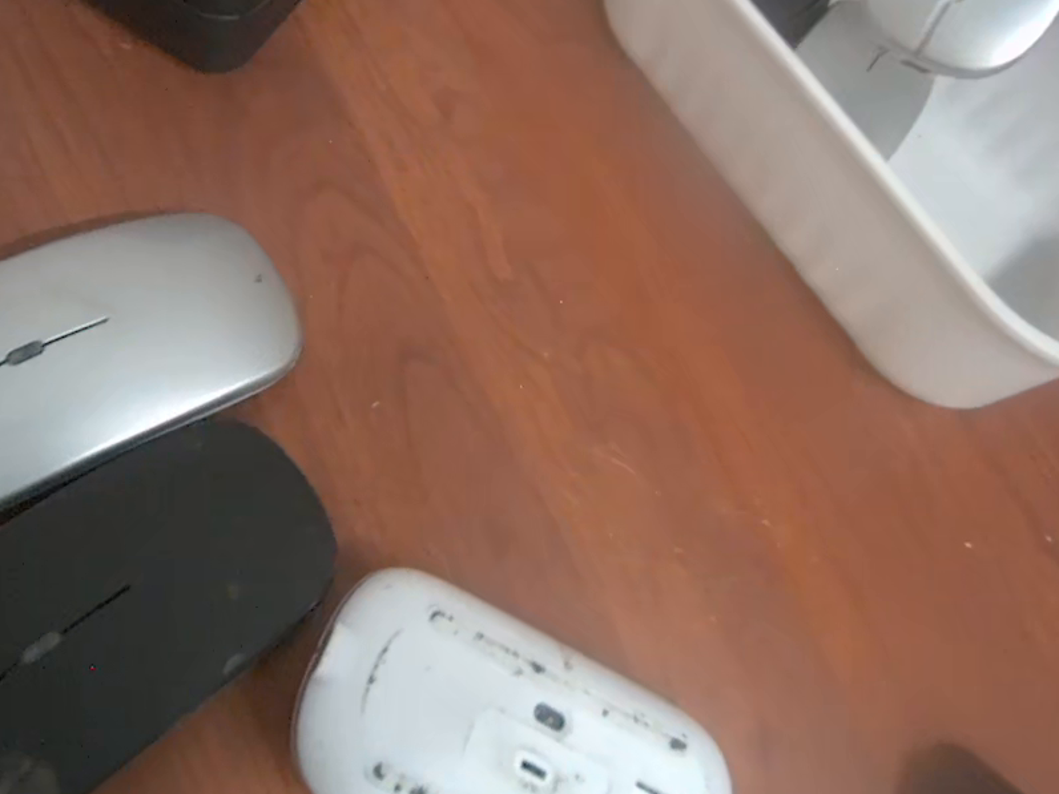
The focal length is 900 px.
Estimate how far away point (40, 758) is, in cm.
18.4
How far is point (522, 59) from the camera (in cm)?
35.4
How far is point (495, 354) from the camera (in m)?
0.289
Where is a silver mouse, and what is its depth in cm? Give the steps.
Pixel: (131, 325)
Endpoints: (15, 256), (106, 456)
Size in the image = sqrt((106 - 15)^2 + (456 - 256)^2) = 220 px
True size ≈ 5.5 cm
Depth = focal length * true size / size in the image = 900 * 5.5 / 220 = 22.5 cm
